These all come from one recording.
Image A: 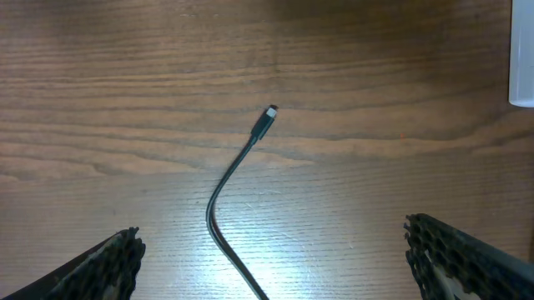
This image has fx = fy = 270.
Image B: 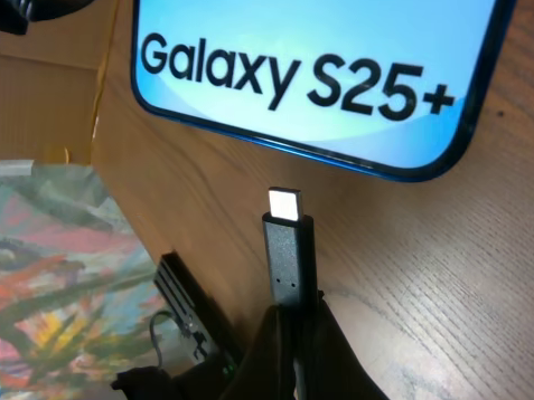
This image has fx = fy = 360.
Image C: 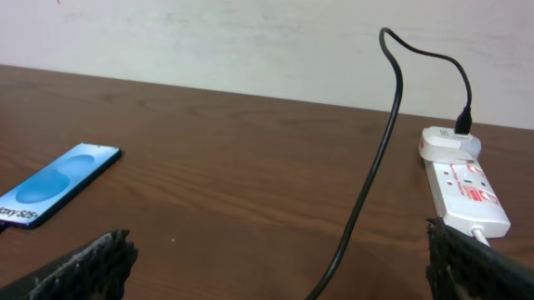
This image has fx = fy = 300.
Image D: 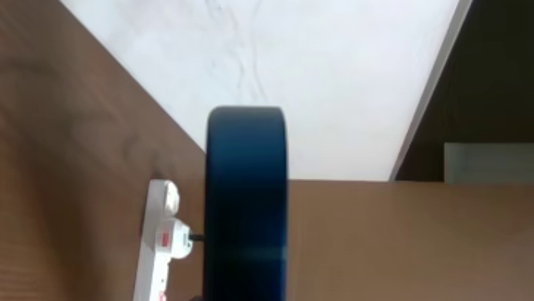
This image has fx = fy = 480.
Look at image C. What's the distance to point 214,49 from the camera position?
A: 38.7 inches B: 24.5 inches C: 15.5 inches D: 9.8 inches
B
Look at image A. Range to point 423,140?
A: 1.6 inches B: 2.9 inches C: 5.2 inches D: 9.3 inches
D
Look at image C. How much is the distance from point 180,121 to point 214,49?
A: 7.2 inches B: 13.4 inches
A
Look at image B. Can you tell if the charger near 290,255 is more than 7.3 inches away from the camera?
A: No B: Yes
A
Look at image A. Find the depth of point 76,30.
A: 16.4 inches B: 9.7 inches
B
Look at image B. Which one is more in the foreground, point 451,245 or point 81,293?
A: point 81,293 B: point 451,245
B
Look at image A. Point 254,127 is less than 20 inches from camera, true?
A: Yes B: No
A
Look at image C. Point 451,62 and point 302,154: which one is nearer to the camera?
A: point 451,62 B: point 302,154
B
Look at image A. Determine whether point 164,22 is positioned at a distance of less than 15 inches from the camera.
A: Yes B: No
A
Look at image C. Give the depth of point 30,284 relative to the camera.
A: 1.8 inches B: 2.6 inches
B
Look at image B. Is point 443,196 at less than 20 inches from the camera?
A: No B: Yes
B
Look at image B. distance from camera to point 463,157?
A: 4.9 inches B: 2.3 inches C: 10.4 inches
C
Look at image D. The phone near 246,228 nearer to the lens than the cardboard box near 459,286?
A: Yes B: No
A
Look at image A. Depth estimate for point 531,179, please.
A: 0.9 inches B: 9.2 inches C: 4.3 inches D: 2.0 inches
B
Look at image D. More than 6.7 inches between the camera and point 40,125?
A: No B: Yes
B
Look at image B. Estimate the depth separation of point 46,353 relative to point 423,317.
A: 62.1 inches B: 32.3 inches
B
